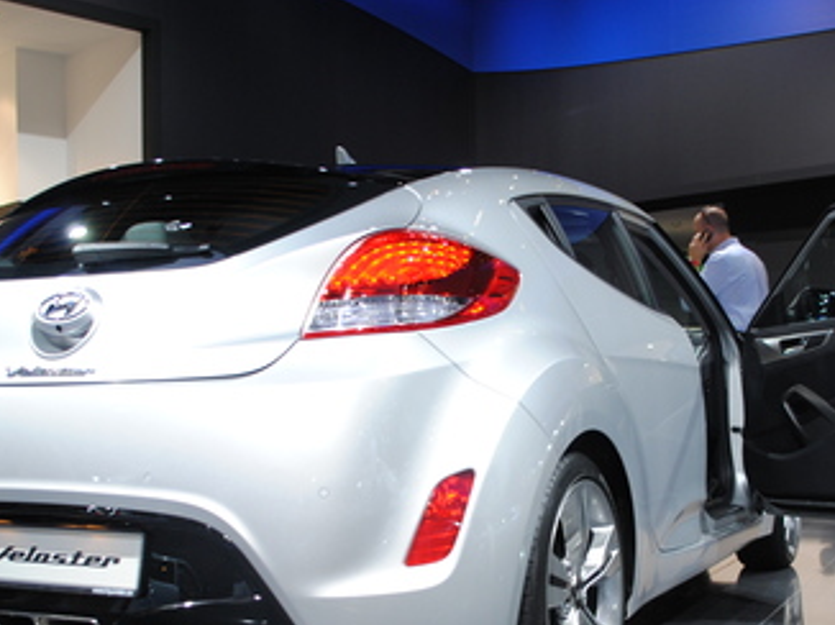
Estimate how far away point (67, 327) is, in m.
2.199
